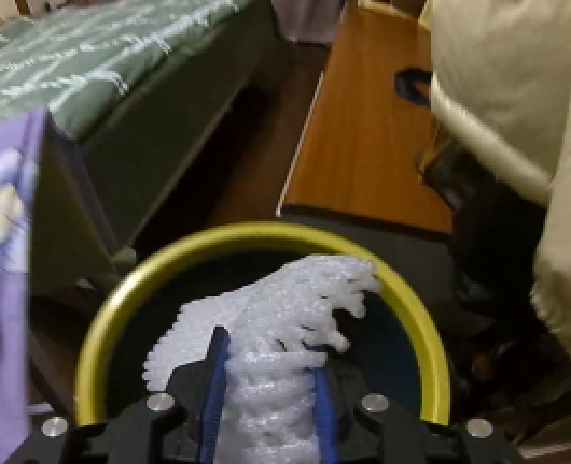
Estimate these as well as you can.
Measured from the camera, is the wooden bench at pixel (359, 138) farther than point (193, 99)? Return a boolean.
false
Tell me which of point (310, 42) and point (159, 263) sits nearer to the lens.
That's point (159, 263).
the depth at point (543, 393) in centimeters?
The camera is 26.6 cm from point (543, 393).
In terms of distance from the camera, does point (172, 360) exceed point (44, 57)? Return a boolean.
false
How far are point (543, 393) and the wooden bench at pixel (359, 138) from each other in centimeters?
They're about 46.6 cm apart.
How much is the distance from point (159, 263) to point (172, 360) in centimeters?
It comes to 10.6 cm.
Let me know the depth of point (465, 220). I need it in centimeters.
It's about 29.3 cm away.
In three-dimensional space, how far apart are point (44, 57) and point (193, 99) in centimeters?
71.4 cm or so.
